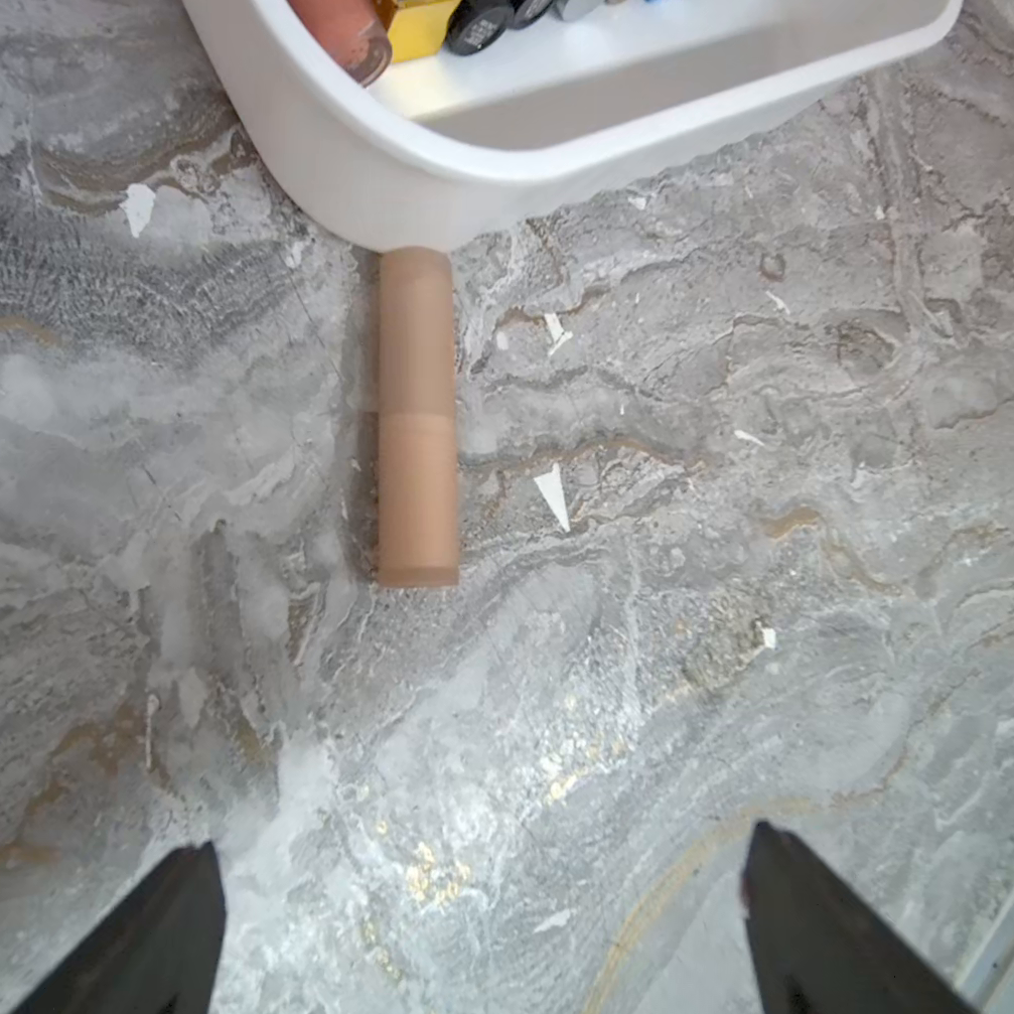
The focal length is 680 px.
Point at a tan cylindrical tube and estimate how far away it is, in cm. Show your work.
Pixel: (416, 276)
Edge pixels: (418, 249), (418, 586)
Size in the image = 586 - 249 = 337 px
True size ≈ 8.0 cm
Distance from the camera = focal length × true size / size in the image = 680 × 8.0 / 337 = 16.1 cm
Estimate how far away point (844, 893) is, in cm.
7.9
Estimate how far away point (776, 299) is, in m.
0.254
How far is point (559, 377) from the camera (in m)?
0.209
